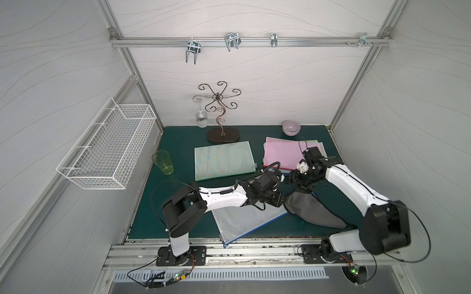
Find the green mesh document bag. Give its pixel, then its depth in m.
(230, 160), 1.035 m
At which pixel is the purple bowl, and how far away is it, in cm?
(290, 128), 119.7 cm
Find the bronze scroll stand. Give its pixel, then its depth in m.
(221, 134), 1.177 m
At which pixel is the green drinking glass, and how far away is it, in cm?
(162, 158), 96.3 cm
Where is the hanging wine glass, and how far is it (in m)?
(201, 116), 0.980 m
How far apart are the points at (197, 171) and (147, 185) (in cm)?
27.7
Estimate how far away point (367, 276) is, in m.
0.710
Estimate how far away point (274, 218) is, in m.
0.847
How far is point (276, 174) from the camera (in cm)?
75.9
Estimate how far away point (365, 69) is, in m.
0.927
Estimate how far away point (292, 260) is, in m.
0.745
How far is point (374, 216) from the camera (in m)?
0.424
